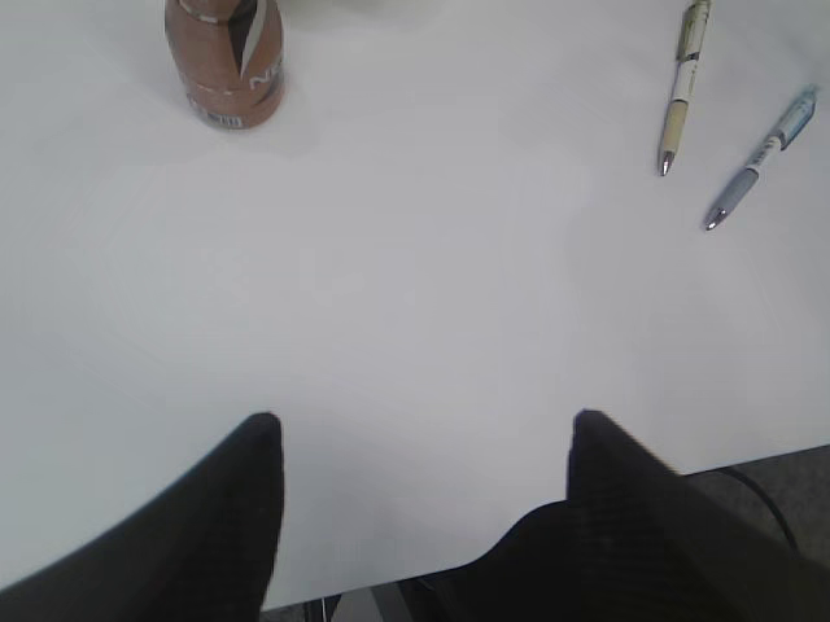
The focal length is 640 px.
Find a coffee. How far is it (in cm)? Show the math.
Location: (227, 64)
Opposite edges: (177, 64), (282, 64)
Span in the image = 282 − 177 = 105 px
True span ≈ 5.1 cm
Depth = focal length × true span / span in the image = 640 × 5.1 / 105 = 31.1 cm
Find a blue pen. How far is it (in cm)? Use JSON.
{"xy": [763, 160], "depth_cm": 45.9}
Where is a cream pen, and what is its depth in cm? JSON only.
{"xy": [684, 80], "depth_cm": 45.3}
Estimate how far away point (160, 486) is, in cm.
33.9
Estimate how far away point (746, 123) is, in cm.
46.4
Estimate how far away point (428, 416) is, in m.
0.38
